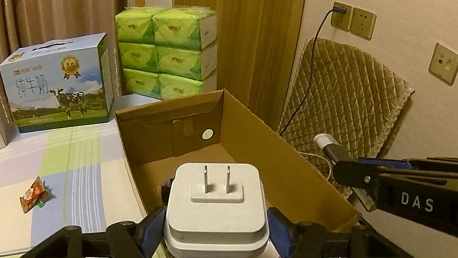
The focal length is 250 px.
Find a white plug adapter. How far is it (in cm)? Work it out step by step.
Location: (217, 210)
Edges: (166, 211), (266, 212)
Size in pixels = sqrt((266 - 166)^2 + (212 - 211)^2) = 100 px
Actual size ≈ 5.4 cm
Distance from the camera = focal length * actual size / size in pixels = 250 * 5.4 / 100 = 13.5 cm
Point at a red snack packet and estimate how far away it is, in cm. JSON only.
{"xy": [34, 192], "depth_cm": 36.4}
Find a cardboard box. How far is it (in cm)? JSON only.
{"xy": [163, 135], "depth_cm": 46.1}
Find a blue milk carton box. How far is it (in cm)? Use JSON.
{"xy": [58, 83], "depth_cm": 48.5}
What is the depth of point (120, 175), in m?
0.457
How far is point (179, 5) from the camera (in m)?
0.555
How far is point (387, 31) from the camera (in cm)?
55.0
